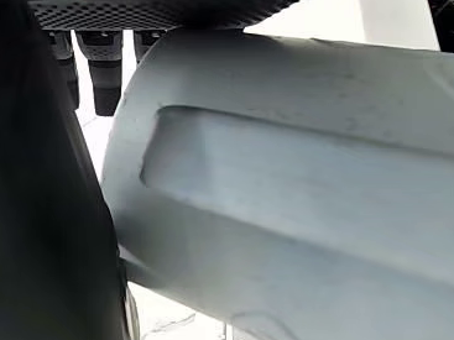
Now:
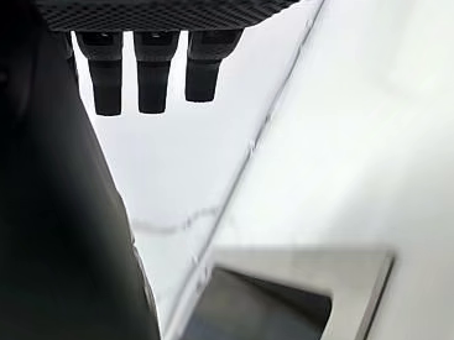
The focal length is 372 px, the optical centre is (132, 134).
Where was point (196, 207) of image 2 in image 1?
hidden
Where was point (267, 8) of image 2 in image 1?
on the gripper
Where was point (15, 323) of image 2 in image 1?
on the gripper
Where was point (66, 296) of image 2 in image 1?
on the gripper
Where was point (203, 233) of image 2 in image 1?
hidden
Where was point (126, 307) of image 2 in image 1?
on the gripper
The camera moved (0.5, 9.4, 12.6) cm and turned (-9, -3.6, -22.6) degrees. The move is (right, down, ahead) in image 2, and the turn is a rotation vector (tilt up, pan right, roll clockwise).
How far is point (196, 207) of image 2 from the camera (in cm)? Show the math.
Same point in image 1: hidden, so can't triangulate
Estimated depth ≈ 58.8 cm
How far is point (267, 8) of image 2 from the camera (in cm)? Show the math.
Same point in image 1: it moves with the camera, so can't triangulate
Estimated depth ≈ 7.0 cm
